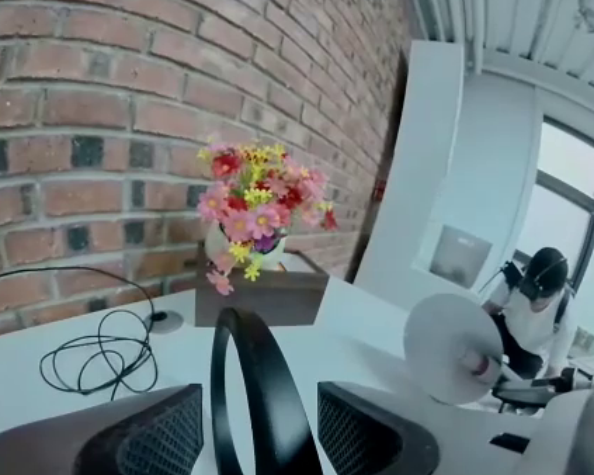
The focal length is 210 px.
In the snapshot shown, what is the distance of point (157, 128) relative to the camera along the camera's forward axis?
26.3 centimetres

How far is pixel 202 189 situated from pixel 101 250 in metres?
0.195

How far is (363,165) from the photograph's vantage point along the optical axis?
91.1 cm

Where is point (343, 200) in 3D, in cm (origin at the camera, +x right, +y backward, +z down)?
(17.9, -84.7, -14.5)

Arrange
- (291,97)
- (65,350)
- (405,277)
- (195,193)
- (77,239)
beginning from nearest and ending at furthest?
(65,350), (77,239), (195,193), (291,97), (405,277)

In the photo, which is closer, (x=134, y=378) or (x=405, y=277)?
(x=134, y=378)

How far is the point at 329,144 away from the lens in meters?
0.652

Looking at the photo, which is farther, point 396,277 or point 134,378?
point 396,277

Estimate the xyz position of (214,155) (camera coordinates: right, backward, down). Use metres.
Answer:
(-0.087, -0.223, -0.094)

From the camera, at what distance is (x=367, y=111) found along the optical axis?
0.809 meters

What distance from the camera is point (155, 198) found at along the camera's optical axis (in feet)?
0.937

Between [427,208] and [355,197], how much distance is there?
348mm

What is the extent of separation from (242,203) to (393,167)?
1.015m

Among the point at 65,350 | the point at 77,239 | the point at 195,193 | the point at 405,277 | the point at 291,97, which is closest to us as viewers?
the point at 65,350

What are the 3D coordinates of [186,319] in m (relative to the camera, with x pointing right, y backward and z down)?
(-0.162, -0.268, 0.118)

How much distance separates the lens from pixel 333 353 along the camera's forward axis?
11.24 inches

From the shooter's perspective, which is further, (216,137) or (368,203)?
(368,203)

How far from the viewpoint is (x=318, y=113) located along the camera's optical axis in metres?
0.562

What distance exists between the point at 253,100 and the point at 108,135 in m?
0.267

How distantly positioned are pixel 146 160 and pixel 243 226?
0.204m

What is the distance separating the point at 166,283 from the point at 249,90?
39.1 cm

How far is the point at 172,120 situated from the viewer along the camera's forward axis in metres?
0.276

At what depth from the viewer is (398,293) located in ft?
3.376
